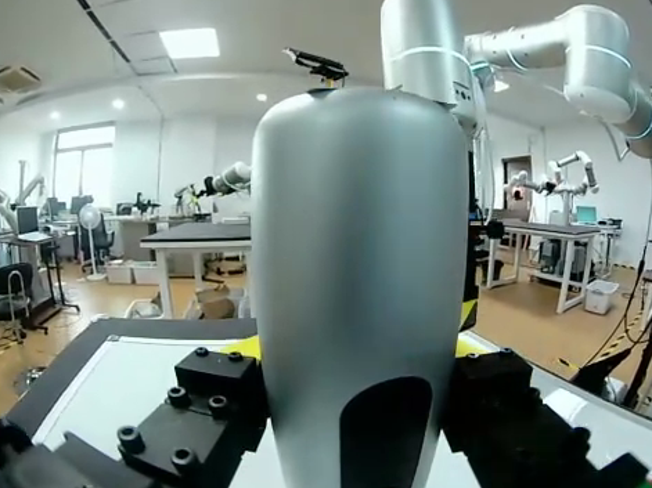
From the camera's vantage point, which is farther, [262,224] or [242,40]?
[242,40]

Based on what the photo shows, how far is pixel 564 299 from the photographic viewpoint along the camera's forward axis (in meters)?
1.95

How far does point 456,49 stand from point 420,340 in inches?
11.46

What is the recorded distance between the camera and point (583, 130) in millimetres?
3422

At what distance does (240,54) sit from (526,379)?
11.650ft

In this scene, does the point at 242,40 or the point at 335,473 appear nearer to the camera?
the point at 335,473

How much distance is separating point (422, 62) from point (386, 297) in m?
0.26

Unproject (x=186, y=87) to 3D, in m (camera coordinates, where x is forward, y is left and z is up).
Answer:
(3.279, 1.988, 2.091)

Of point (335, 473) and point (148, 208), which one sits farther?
point (148, 208)

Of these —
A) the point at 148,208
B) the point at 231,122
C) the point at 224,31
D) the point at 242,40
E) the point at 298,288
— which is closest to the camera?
the point at 298,288

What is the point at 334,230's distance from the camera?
6.1 centimetres

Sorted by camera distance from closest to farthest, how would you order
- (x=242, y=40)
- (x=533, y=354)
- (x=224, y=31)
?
(x=533, y=354) < (x=224, y=31) < (x=242, y=40)

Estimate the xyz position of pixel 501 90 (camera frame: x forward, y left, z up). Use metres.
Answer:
(3.190, -2.462, 2.188)

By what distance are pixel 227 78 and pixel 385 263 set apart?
3.93 m

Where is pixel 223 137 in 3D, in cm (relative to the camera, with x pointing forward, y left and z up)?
(454.5, 178.2, 177.8)

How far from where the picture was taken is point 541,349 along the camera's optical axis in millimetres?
1506

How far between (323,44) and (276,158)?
324.2 cm

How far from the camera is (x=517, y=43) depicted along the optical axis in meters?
0.38

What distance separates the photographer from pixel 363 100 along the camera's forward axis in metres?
0.06

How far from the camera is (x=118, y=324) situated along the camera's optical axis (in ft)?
1.36

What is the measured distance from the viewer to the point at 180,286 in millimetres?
2985

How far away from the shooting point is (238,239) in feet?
4.66

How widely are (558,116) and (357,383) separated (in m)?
5.96
